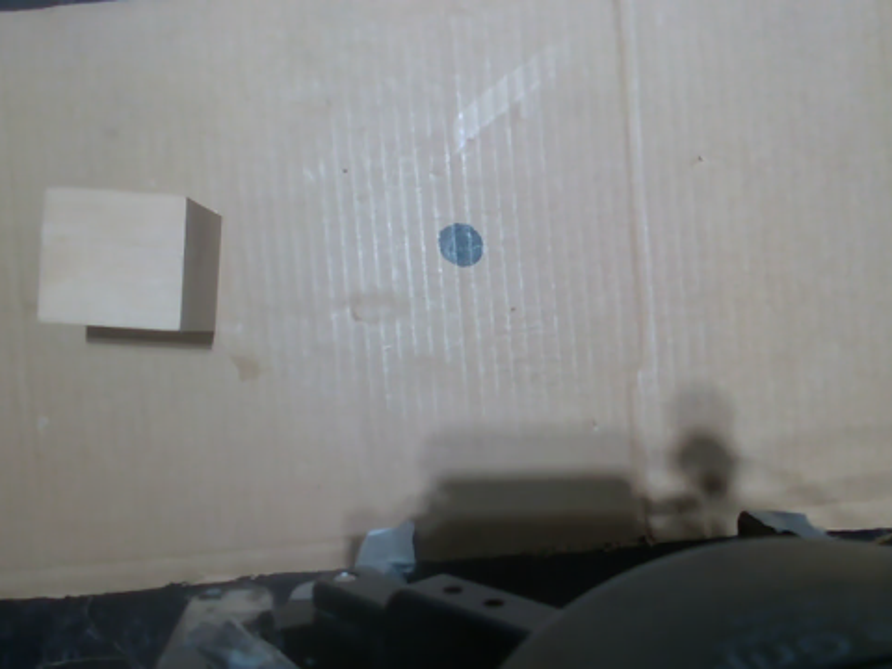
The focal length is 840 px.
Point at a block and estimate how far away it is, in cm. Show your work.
Position in the image: (131, 242)
Endpoints: (42, 254), (218, 266)
Apparent span = √((218 - 42)² + (266 - 254)²) = 176 px
Actual span ≈ 7.8 cm
Distance from the camera = focal length · actual span / apparent span = 840 · 7.8 / 176 = 37.2 cm
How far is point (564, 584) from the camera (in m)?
0.418
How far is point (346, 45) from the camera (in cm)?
41.5
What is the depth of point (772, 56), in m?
0.411
